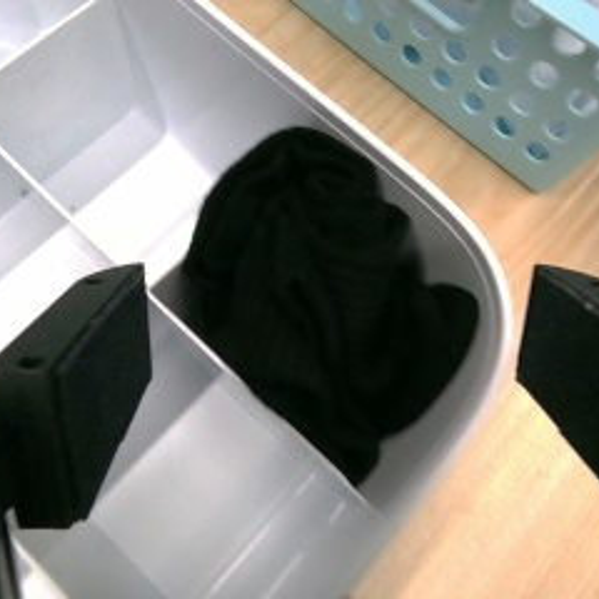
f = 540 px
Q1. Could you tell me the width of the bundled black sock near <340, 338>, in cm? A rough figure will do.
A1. 8 cm

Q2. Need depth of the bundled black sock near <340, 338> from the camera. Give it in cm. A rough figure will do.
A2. 13 cm

